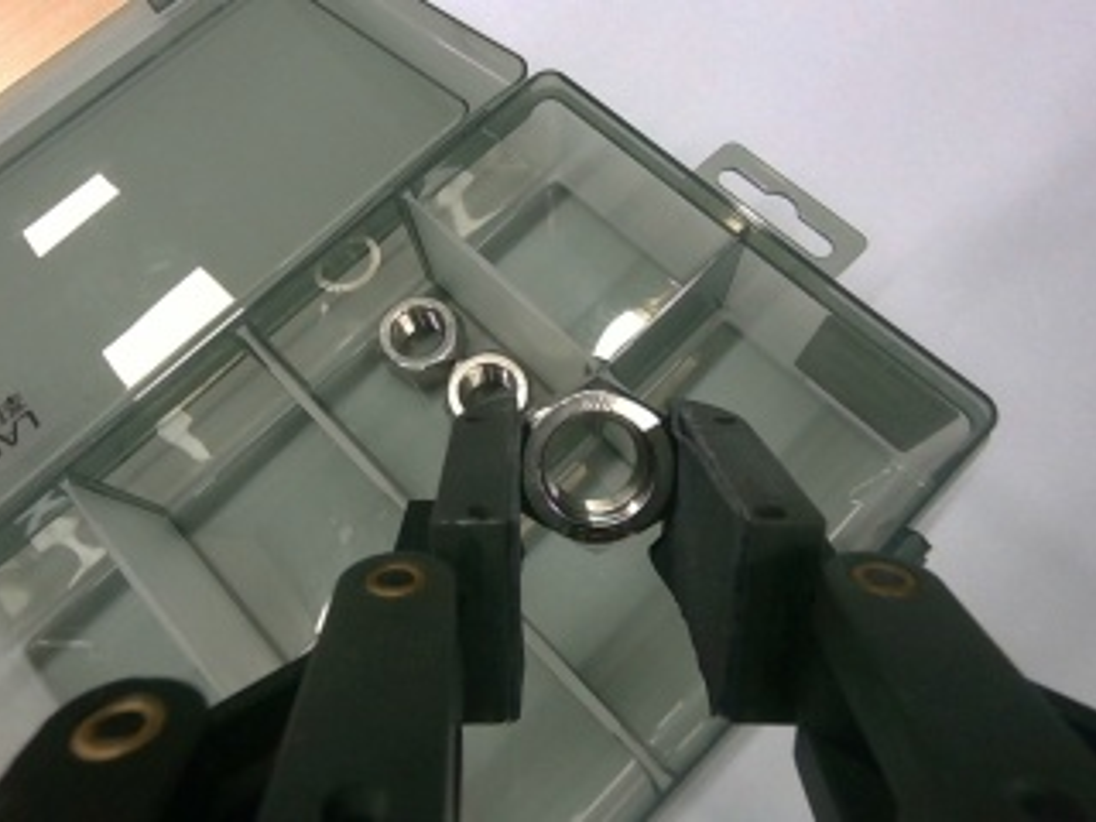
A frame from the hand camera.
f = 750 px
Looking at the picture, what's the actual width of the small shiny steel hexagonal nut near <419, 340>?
Around 2.1 cm.
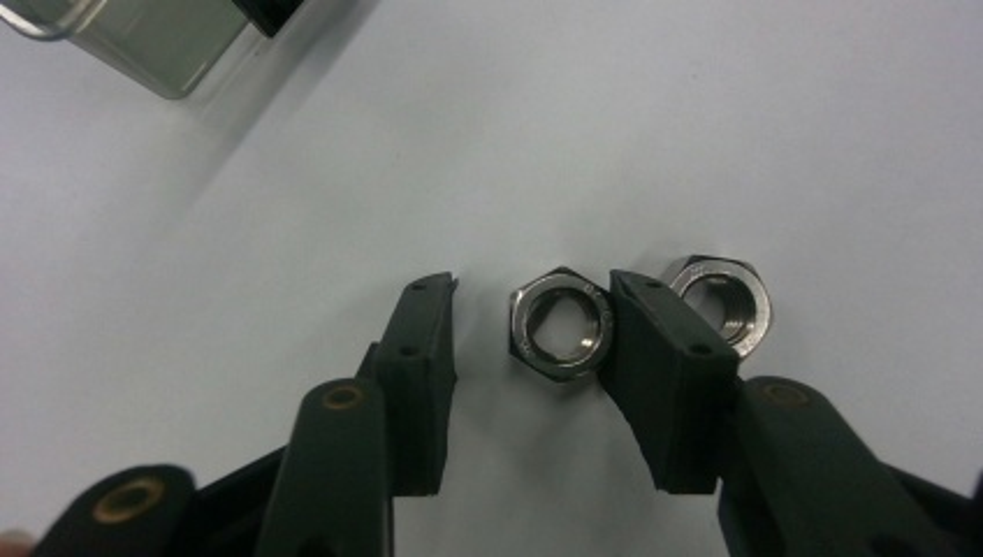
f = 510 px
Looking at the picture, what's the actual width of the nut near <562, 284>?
Around 1.8 cm.
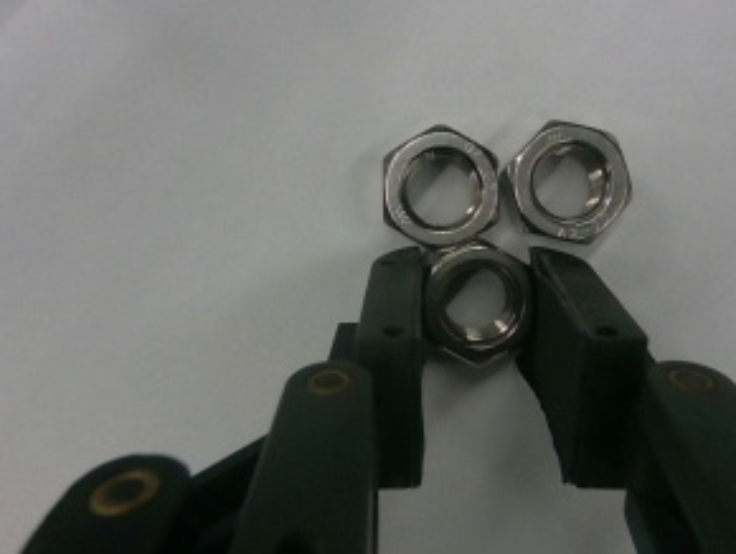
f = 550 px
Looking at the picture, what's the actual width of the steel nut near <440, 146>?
Around 2.0 cm.
